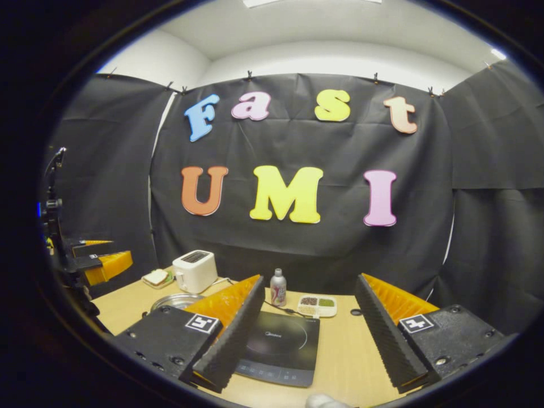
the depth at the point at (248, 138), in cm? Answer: 94.0cm.
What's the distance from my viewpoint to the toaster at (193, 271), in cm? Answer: Its depth is about 65.6cm.
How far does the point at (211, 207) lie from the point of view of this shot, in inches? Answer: Close to 37.7in.
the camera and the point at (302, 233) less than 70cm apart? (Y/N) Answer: N
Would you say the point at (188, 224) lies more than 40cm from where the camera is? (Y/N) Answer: Y
